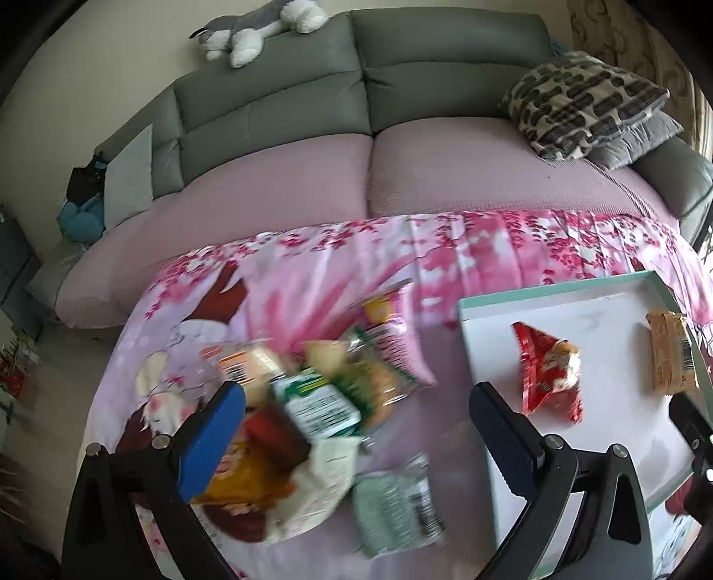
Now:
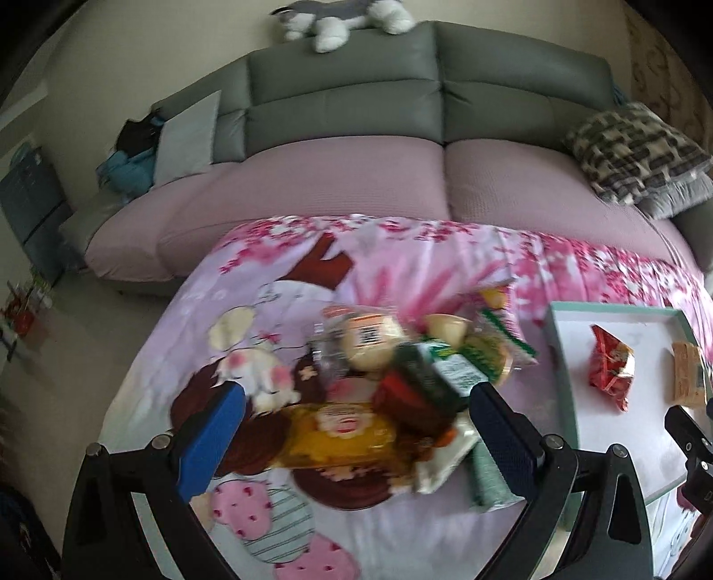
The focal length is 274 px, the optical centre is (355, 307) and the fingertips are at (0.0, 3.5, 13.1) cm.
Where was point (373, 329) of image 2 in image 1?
[239, 368]
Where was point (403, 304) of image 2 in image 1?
[289, 330]
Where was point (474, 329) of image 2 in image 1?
[348, 352]
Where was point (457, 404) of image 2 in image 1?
[306, 448]
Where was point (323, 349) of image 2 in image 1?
[208, 390]
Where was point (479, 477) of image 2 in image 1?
[360, 522]
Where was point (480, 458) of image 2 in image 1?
[358, 502]
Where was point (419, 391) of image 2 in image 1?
[281, 431]
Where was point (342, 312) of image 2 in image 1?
[214, 352]
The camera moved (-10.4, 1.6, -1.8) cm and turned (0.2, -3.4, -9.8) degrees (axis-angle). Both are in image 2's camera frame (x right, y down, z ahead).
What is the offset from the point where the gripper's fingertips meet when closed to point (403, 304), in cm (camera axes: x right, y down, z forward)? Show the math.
Match in image 1: (289, 330)
Lens distortion: small
Without the rotation = (289, 330) rotated by (-0.2, 3.4, 9.8) degrees = (303, 321)
Parallax in x = 303 - 403 = -100 px
Pixels from centre = 303 - 355 = -52 px
Depth = (focal length * move right - pixels from centre * move ahead) / parallax = (274 * (-10.4) - (-52) * (-1.8)) / (-100) = (-2849.6 - 93.6) / (-100) = -2943.2 / (-100) = 29.4 cm
Right of the camera = (x - centre x) * depth / focal length = (403 - 355) * 29.4 / 274 = 5.2 cm
Down from the camera = (y - centre y) * depth / focal length = (304 - 307) * 29.4 / 274 = -0.3 cm
Offset = (right, down, depth) - fingertips = (5.2, -0.3, 29.4) - (0.0, 3.5, 13.1) = (5.2, -3.8, 16.3) cm
Between the fingers? no
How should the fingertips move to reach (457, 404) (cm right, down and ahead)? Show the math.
Match in image 1: (306, 448)
Lens distortion: too large to triangulate
Depth ~ 17.2 cm
Right of the camera ~ 7.1 cm
Down from the camera ~ 6.7 cm
Offset = (right, down, depth) - fingertips = (7.1, 6.7, 17.2) - (0.0, 3.5, 13.1) = (7.1, 3.2, 4.1) cm
Between the fingers? no
